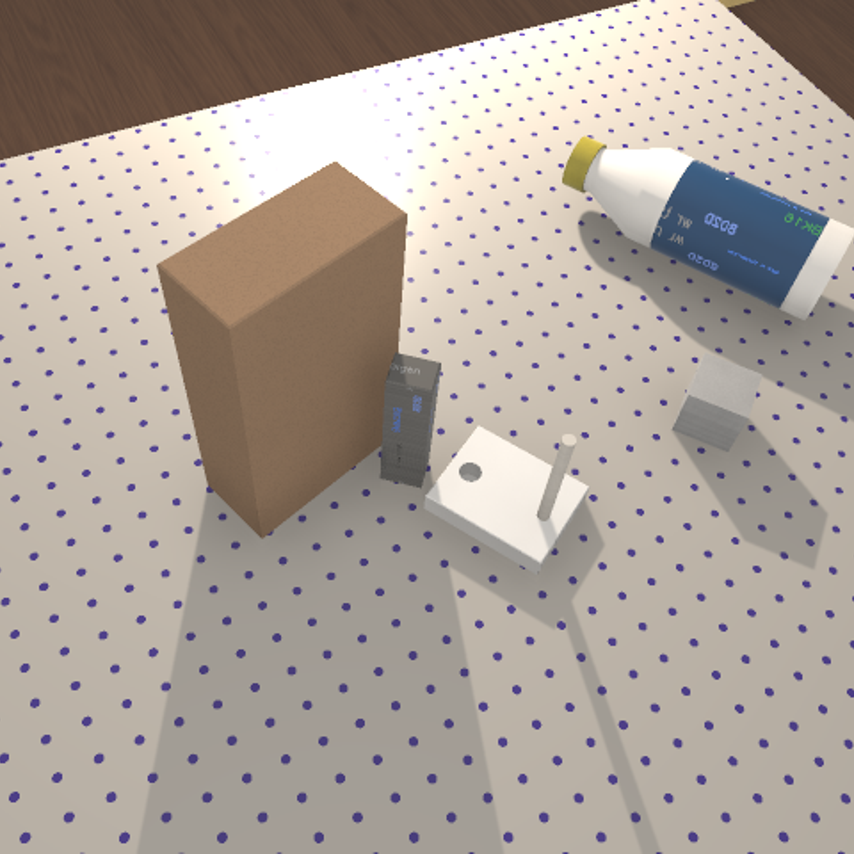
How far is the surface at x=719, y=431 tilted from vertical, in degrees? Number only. 0
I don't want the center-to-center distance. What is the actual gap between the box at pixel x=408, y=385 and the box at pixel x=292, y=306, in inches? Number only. 0.2
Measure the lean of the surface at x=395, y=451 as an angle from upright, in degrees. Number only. 0
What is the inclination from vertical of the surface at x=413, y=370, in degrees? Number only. 90
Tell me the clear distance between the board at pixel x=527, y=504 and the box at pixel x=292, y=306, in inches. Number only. 1.4
